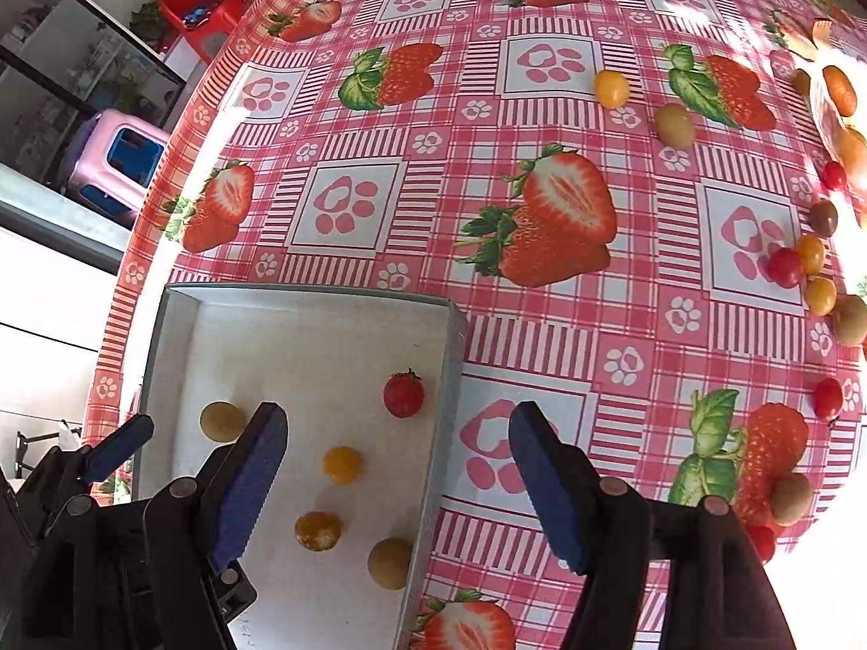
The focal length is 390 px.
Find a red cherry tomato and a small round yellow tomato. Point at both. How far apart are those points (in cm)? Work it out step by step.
Red cherry tomato: pixel (404, 390), depth ~ 17.8 cm
Small round yellow tomato: pixel (612, 87), depth ~ 17.5 cm
Difference across the image ~ 20.8 cm
Depth difference = 17.8 - 17.5 = 0.3 cm
Total distance = sqrt(difference across the image**2 + depth difference**2) = sqrt(20.8**2 + 0.3**2) = 20.8 cm
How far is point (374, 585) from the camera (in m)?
0.17
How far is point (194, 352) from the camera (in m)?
0.26
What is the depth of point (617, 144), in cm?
18.5
